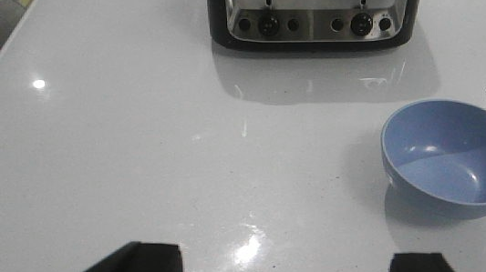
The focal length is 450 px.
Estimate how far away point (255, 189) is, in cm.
44.5
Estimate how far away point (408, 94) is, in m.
0.55
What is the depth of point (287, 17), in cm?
55.2
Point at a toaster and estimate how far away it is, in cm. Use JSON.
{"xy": [256, 13], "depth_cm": 54.9}
